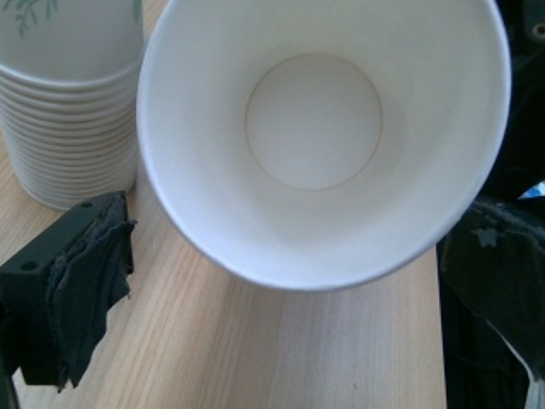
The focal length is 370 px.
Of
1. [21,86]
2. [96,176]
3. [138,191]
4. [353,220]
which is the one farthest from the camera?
[138,191]

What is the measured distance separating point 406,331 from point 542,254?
0.201 meters

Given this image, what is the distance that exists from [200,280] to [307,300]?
0.230ft

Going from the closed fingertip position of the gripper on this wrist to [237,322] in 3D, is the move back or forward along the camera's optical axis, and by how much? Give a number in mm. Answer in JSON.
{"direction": "forward", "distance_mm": 102}

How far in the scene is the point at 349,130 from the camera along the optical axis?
0.381 feet

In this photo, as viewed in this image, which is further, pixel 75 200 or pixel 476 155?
pixel 75 200

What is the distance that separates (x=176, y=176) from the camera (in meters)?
0.089

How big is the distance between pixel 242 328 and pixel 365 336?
8.1 cm

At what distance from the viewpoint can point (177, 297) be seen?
0.691ft

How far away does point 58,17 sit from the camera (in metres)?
0.121

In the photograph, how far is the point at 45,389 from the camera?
0.547ft

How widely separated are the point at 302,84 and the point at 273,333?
0.155m

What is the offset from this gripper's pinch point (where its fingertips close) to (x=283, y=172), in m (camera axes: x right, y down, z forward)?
(0.000, -0.017, 0.008)

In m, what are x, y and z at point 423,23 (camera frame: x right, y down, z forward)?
(0.034, -0.042, 0.086)

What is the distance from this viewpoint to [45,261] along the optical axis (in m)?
0.065

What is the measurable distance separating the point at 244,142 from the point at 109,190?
132 millimetres

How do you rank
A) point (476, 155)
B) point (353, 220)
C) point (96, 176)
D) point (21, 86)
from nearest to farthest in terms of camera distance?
point (476, 155) → point (353, 220) → point (21, 86) → point (96, 176)

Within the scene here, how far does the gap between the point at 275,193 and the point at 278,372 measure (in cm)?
13.5

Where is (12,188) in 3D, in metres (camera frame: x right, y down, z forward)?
(-0.156, -0.010, 0.210)

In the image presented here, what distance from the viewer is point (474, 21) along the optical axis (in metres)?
0.076

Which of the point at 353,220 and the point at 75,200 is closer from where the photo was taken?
the point at 353,220

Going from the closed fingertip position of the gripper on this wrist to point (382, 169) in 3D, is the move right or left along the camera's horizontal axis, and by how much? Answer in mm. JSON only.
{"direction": "right", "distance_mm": 28}

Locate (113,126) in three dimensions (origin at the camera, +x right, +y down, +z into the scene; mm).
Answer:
(-76, -37, 171)

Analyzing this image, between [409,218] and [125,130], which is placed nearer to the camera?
[409,218]

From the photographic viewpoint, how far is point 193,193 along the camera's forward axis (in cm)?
9.2

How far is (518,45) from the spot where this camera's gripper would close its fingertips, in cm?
10.9

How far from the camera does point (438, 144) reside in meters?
0.090
